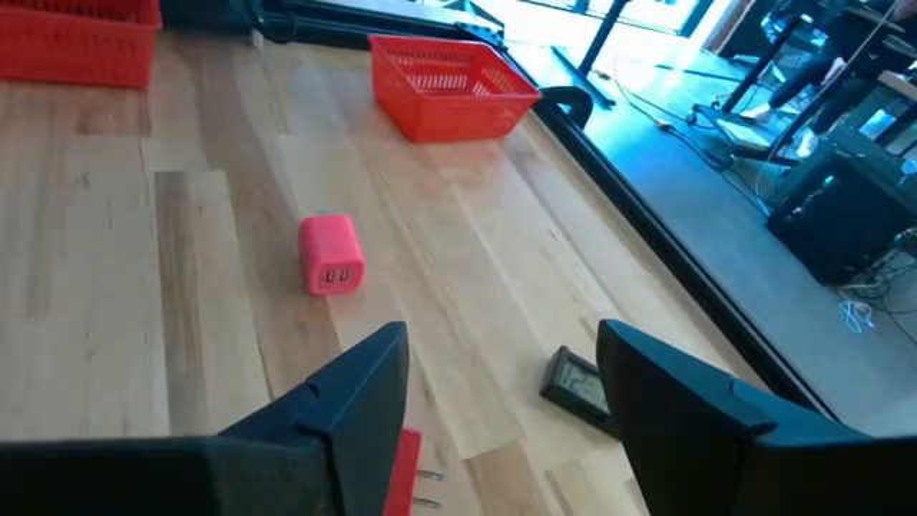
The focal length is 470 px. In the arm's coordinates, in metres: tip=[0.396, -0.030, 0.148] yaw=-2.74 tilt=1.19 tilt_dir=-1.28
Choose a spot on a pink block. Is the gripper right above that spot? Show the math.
Pink block: pixel (331, 255)
Spot straight below the gripper: below the picture
Offset right in the picture: about -0.063 m
Offset up in the picture: about 0.136 m
Picture right, in the arm's axes = (cos(yaw), sin(yaw)) = (cos(-2.74), sin(-2.74)) = (-0.920, -0.391)
Picture up, in the arm's axes = (-sin(yaw), cos(yaw)) = (0.391, -0.920)
Move = offset right * picture right + offset up * picture up = -0.063 * (-0.920, -0.391) + 0.136 * (0.391, -0.920) = (0.111, -0.100) m
Goal = tip + move = (0.396, -0.030) + (0.111, -0.100) = (0.507, -0.130) m
Distance to move = sqrt(0.111^2 + (-0.100)^2) = 0.149 m
Lined up (within 0.02 m)? 0.149 >= 0.02, so no
